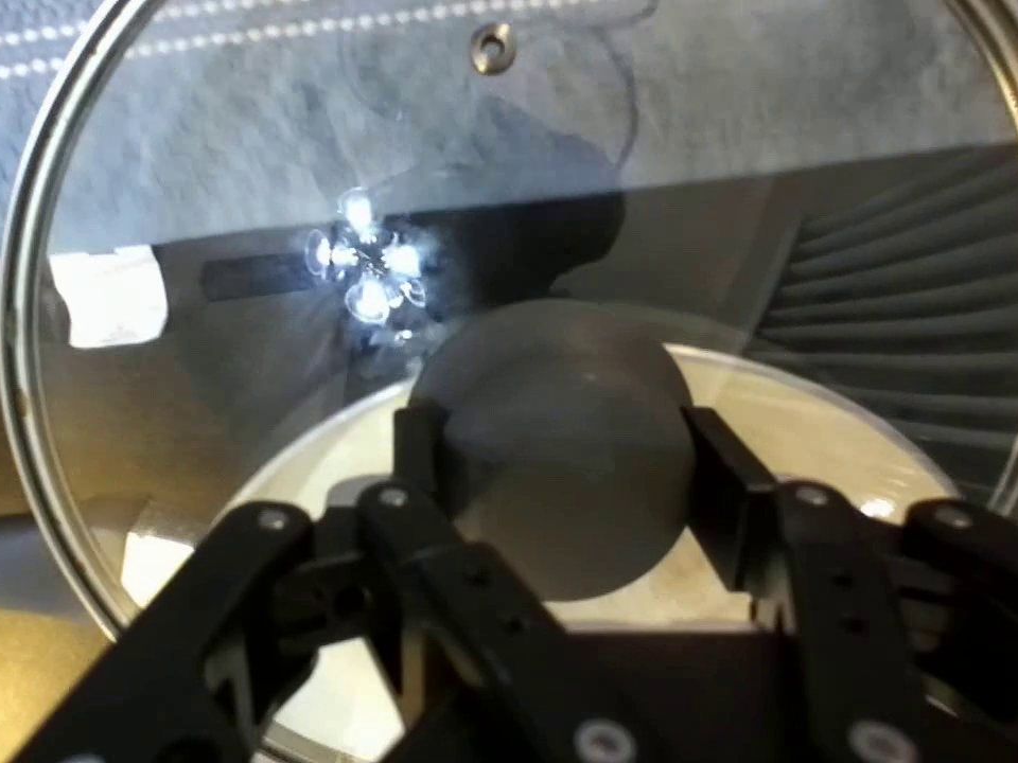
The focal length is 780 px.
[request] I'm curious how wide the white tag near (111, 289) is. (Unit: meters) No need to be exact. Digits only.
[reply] 0.04
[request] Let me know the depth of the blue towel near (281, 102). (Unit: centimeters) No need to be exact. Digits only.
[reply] 24
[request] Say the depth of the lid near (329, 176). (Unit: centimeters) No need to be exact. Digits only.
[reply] 25
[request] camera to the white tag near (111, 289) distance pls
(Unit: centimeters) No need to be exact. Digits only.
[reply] 27
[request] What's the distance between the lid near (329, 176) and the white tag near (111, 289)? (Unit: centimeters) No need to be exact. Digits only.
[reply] 9
